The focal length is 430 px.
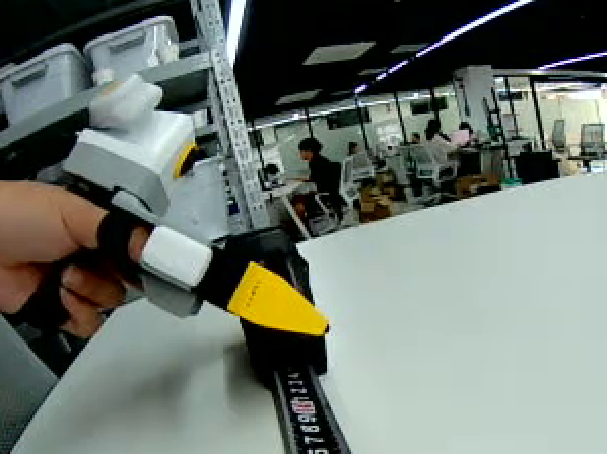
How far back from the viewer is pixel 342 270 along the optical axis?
45.1 cm

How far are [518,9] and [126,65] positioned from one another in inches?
188.47

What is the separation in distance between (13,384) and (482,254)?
1.516 feet

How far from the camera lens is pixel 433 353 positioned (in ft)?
0.722

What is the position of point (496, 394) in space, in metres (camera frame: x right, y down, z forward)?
(0.085, 0.072, 0.165)

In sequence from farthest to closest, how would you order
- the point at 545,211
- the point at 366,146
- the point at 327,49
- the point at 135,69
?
1. the point at 366,146
2. the point at 327,49
3. the point at 135,69
4. the point at 545,211

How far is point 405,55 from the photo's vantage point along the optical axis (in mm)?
5591

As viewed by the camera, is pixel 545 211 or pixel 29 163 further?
pixel 29 163

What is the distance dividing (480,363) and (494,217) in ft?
1.259

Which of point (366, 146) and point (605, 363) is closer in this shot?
point (605, 363)

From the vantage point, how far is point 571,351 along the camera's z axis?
7.01 inches

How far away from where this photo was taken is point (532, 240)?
15.29 inches

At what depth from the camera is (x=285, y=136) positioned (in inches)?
228.39

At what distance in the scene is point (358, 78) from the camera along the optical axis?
226.30 inches

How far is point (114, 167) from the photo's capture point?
0.234 meters

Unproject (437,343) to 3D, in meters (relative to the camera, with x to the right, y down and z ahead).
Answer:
(0.076, 0.065, 0.229)

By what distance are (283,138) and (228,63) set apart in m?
4.773

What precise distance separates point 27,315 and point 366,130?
19.099 ft

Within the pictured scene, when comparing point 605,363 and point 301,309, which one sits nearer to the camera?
point 605,363

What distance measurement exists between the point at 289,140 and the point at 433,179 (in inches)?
79.21

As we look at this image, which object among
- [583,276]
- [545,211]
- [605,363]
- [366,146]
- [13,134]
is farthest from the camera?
[366,146]

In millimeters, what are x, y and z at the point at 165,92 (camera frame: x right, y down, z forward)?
(-433, -436, 1260)

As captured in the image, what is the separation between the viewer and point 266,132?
5.802 m
